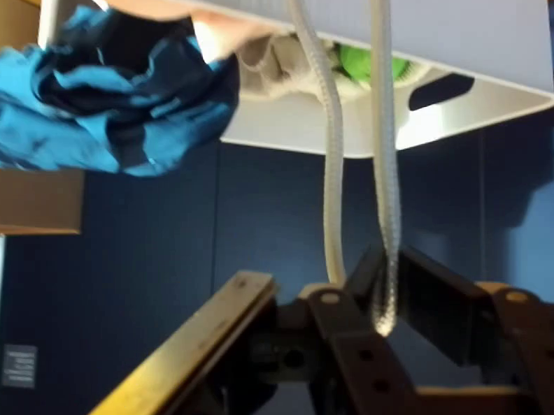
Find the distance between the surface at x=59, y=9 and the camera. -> 0.300 m.
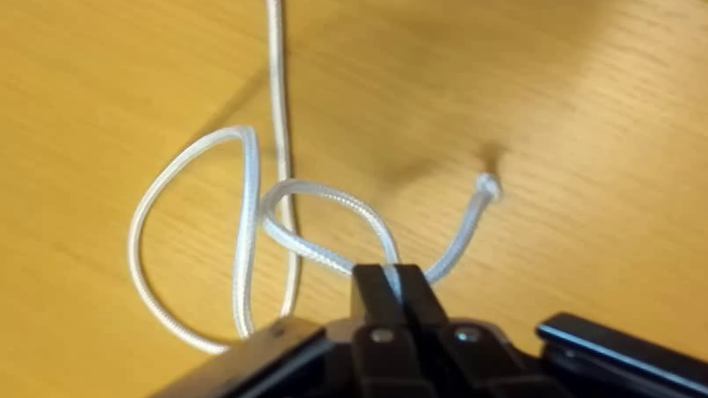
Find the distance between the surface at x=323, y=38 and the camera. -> 0.294 m.
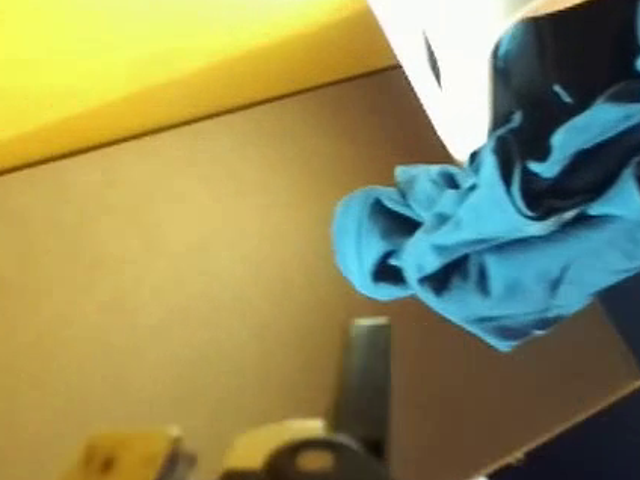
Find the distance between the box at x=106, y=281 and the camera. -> 0.622 m.
